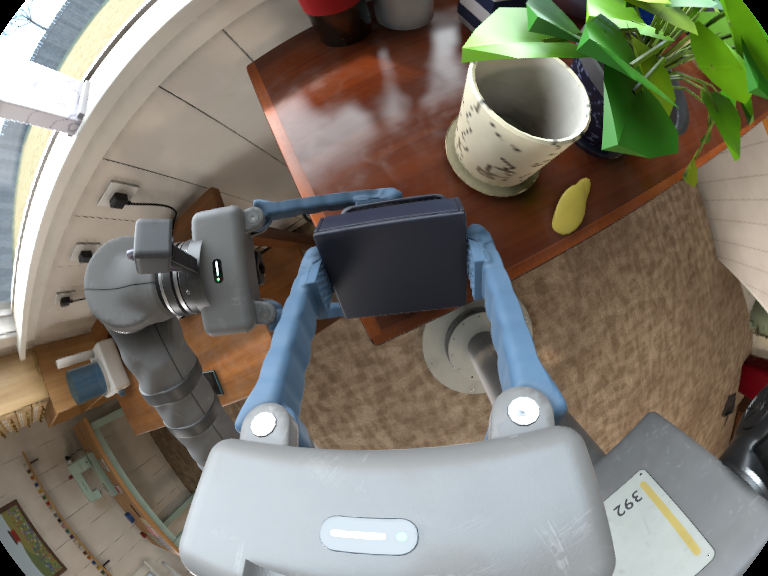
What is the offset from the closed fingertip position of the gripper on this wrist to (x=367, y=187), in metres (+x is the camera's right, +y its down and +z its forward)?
(-0.024, -0.081, 0.088)

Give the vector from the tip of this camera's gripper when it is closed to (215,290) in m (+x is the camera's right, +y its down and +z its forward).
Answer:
(-0.135, 0.021, 0.007)

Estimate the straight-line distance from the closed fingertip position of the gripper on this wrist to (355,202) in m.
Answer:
0.074

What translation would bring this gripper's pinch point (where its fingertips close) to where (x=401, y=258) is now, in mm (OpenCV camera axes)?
(2, 2, -18)

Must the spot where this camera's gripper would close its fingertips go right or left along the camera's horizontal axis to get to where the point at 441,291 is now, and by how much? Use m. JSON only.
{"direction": "right", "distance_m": 0.028}

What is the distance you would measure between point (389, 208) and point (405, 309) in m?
0.068

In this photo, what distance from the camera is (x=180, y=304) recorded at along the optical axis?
177 mm

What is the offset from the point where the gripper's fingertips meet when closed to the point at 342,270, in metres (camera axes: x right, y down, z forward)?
(-0.033, 0.008, -0.011)

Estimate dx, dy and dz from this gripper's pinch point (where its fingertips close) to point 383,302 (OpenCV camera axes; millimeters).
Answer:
(-8, 28, 5)

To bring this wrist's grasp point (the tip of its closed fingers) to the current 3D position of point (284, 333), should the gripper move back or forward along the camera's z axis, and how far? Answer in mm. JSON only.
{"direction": "back", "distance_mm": 62}

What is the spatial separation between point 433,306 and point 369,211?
7.5 cm

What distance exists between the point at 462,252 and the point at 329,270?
0.079 meters

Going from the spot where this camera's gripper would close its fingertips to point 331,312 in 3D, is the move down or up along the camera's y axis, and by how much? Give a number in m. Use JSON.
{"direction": "down", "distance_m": 0.038}

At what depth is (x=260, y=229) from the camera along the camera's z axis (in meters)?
0.210

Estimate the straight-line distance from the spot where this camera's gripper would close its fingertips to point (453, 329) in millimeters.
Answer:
1038

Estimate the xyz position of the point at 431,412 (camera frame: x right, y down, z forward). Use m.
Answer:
(0.247, 0.647, 1.327)

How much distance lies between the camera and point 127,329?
157 mm

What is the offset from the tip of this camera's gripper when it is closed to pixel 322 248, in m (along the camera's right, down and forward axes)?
(-0.043, -0.004, -0.021)

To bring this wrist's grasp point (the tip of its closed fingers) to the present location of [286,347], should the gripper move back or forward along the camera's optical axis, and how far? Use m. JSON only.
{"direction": "back", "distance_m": 0.067}

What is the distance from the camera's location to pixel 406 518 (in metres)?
0.040
